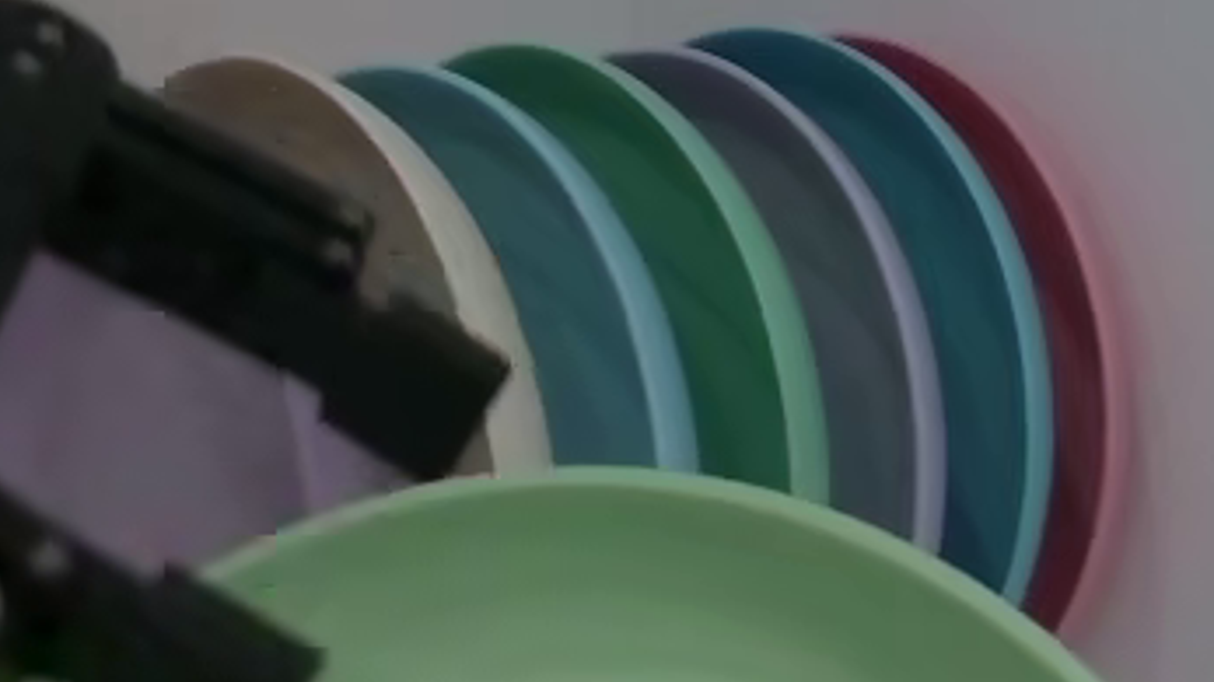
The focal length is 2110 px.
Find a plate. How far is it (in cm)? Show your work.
Location: (942, 204)
Edge pixels: (807, 35), (1041, 524)
Size in the image = √((1041 - 807)² + (524 - 35)²) = 542 px
Actual size ≈ 13.8 cm
Depth = focal length × actual size / size in the image = 2110 × 13.8 / 542 = 53.7 cm
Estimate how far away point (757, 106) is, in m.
0.515
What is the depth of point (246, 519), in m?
0.454
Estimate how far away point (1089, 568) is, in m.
0.532
